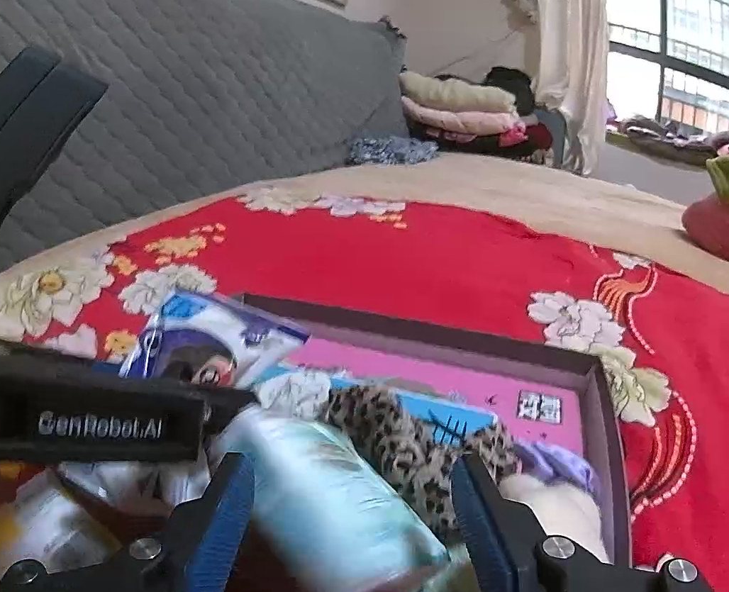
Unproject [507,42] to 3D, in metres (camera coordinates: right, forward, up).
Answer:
(0.899, 2.350, 1.642)

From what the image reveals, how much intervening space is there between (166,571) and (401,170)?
4.008 ft

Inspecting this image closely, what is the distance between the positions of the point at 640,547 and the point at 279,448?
181 millimetres

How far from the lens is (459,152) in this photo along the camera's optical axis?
5.866 ft

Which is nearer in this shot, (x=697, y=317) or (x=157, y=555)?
(x=157, y=555)

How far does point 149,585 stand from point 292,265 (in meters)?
0.444

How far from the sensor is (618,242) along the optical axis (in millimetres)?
714

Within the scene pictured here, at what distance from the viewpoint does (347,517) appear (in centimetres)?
11.4

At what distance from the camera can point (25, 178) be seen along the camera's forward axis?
0.076 meters

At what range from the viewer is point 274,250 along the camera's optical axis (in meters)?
0.534

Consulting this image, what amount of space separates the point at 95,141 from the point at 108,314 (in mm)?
453

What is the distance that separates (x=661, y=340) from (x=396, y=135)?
158.3cm

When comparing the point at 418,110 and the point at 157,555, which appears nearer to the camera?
the point at 157,555

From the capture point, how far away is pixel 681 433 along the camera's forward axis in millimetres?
239

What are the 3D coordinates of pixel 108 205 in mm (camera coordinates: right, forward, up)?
(-451, 673, 172)

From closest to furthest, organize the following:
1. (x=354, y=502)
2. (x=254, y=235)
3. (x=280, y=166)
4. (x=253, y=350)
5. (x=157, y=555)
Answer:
(x=157, y=555)
(x=354, y=502)
(x=253, y=350)
(x=254, y=235)
(x=280, y=166)

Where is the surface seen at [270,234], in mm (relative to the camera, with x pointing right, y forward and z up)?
(-127, 584, 85)

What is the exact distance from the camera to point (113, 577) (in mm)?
59

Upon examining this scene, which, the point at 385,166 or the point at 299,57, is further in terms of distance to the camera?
the point at 385,166

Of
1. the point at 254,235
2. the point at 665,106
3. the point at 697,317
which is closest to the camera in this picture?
the point at 697,317

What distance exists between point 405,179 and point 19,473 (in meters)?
1.029

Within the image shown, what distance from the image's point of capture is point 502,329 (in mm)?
381

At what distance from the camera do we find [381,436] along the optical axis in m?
0.166
